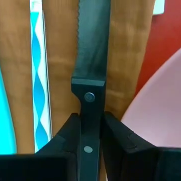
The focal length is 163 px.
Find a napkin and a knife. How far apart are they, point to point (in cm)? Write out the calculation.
Napkin: at (59, 50), depth: about 10.0 cm
Knife: at (91, 55), depth: about 9.2 cm
Offset in the image plane: about 1.9 cm
Depth offset = 10.0 - 9.2 = 0.8 cm
Total distance = sqrt(offset in the image plane^2 + depth offset^2) = sqrt(1.9^2 + 0.8^2) = 2.1 cm
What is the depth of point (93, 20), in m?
0.09
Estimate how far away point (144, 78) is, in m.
0.10
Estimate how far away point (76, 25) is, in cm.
9.3
